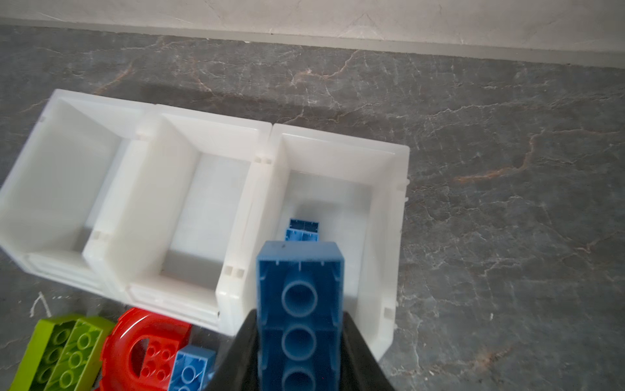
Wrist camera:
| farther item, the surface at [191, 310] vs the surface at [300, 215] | the surface at [300, 215] |
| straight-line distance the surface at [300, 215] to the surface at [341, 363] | 18.2 cm |
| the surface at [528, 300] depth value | 21.7 cm |
